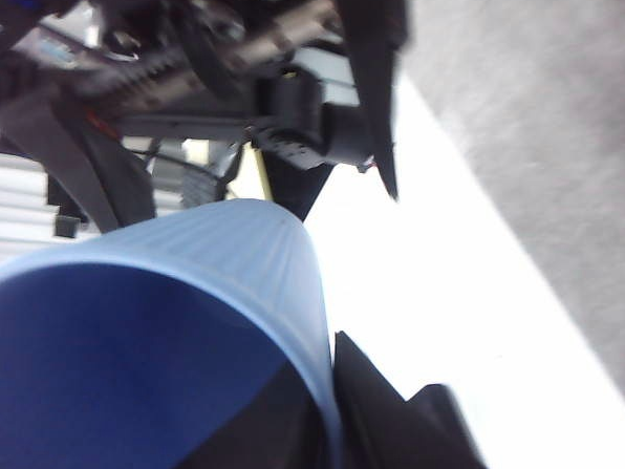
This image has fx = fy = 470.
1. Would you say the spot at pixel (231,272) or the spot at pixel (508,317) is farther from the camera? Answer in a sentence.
Of the spot at pixel (231,272) and the spot at pixel (508,317), the one sitting further away is the spot at pixel (508,317).
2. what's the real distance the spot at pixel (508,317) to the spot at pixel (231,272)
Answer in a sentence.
The distance separating the spot at pixel (508,317) and the spot at pixel (231,272) is roughly 28.5 cm.
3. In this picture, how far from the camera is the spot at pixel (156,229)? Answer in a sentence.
From the lens, the spot at pixel (156,229) is about 10.1 cm away.
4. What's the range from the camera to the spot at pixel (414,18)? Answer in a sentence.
Measured from the camera, the spot at pixel (414,18) is 45.5 cm away.
